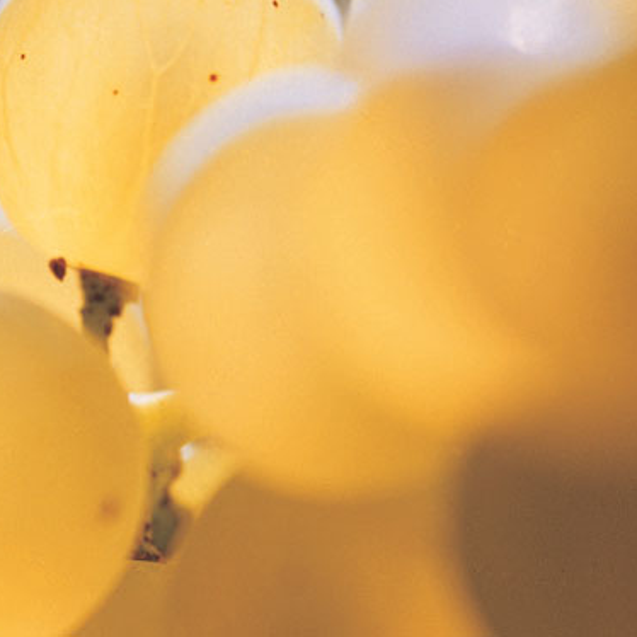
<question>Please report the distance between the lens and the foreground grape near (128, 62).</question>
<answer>8.3 centimetres</answer>
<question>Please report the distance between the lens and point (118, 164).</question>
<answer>8.4 centimetres</answer>
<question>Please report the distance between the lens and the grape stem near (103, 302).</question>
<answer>8.7 centimetres</answer>
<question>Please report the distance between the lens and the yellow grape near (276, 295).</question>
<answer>7.0 centimetres</answer>
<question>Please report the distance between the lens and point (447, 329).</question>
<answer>6.8 centimetres</answer>
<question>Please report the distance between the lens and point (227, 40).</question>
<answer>8.3 centimetres</answer>
